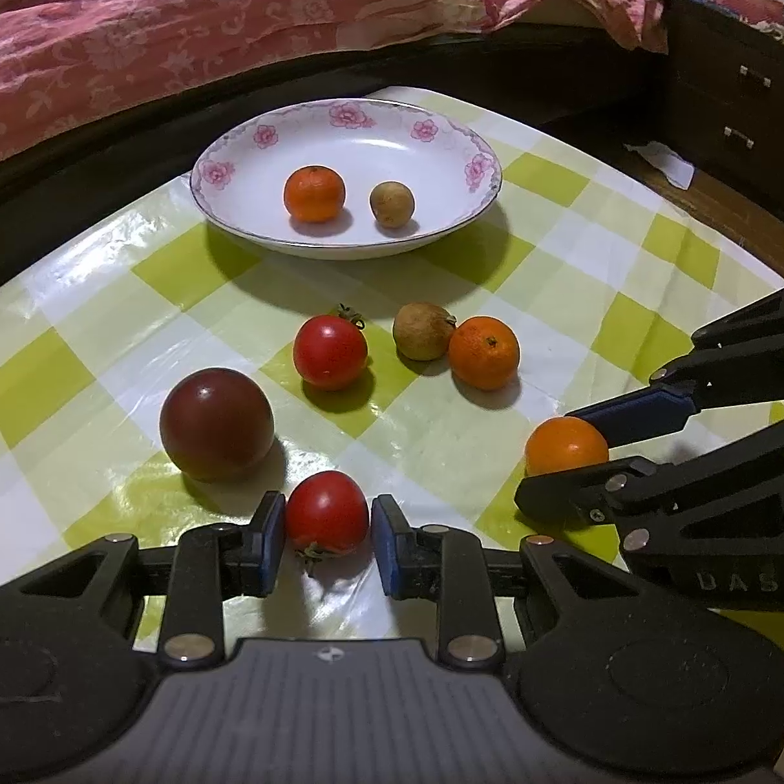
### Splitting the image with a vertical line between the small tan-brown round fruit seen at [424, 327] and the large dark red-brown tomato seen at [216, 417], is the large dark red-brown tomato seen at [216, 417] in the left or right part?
left

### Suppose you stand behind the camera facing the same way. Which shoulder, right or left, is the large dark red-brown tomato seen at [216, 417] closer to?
left

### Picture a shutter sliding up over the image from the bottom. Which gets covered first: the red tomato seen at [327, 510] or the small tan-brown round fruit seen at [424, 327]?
the red tomato

